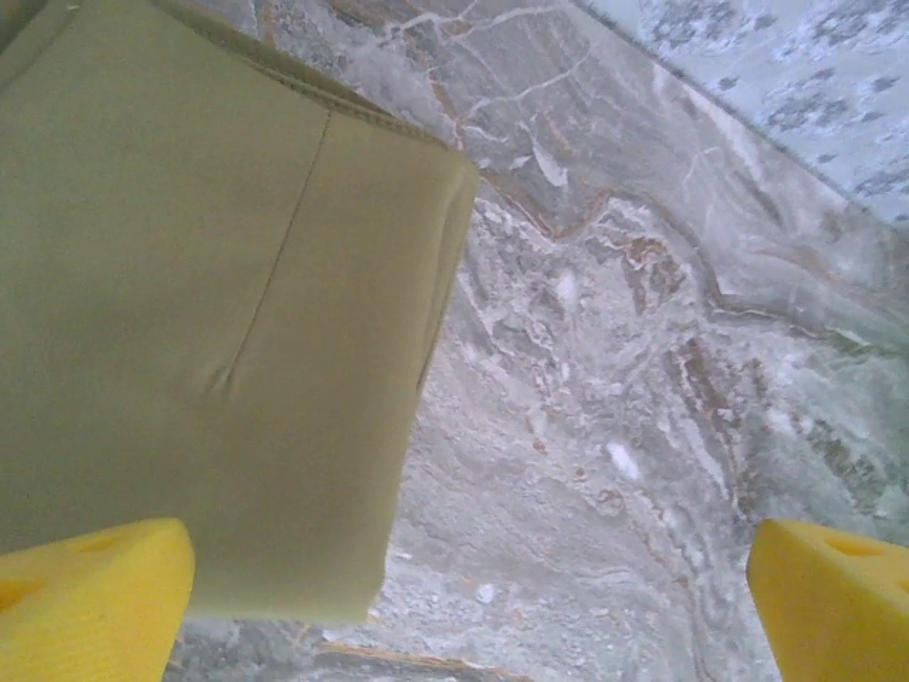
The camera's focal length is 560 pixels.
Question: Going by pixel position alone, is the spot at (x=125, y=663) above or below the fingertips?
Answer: below

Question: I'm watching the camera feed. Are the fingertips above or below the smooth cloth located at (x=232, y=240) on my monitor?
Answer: below

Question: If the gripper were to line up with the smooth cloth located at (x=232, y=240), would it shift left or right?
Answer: left

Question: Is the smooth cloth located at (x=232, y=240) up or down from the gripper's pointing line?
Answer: up

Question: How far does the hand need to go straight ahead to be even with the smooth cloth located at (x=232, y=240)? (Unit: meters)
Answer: about 0.115 meters

